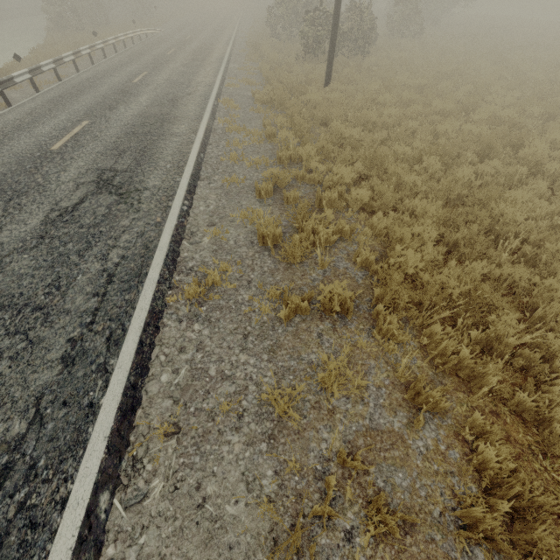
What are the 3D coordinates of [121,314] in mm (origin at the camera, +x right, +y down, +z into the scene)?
(-2149, 468, 3789)

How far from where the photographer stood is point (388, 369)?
136 inches

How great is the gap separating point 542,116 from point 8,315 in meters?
15.1

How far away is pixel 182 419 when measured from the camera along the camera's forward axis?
3.04m

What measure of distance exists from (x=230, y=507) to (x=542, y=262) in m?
5.68

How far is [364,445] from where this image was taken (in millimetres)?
2867

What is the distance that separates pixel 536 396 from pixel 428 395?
140 cm

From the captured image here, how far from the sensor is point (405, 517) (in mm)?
2359

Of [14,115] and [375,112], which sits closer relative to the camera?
[375,112]

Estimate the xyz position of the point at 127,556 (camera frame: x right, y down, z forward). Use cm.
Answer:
(-125, 226, 229)

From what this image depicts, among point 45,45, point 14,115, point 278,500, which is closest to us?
point 278,500

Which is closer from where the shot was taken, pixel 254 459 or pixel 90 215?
pixel 254 459

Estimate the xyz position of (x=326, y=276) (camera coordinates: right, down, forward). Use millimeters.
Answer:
(760, -64, 4543)

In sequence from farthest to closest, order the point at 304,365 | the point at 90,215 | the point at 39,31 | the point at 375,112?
the point at 39,31 > the point at 375,112 > the point at 90,215 > the point at 304,365

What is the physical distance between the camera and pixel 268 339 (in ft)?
12.2

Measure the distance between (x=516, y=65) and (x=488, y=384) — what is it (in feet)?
60.2

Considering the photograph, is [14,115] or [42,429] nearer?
[42,429]

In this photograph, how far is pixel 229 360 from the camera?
3.52m

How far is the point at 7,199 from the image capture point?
562 cm

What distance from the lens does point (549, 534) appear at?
253 cm

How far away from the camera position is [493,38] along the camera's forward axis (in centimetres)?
2128

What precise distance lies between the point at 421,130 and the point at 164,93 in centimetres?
981

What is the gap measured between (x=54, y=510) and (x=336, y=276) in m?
4.08
